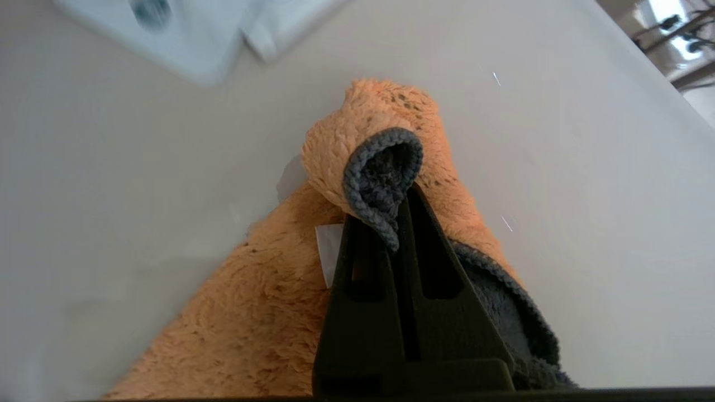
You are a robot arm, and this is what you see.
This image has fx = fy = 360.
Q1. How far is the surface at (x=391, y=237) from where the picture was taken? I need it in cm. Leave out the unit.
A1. 9.7

